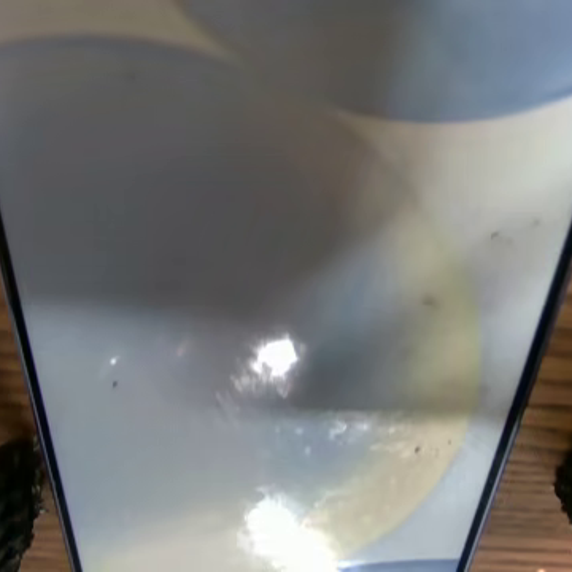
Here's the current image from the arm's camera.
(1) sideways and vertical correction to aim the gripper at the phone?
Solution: right: 0.2 cm, then up: 5.6 cm
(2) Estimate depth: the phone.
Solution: 6.5 cm
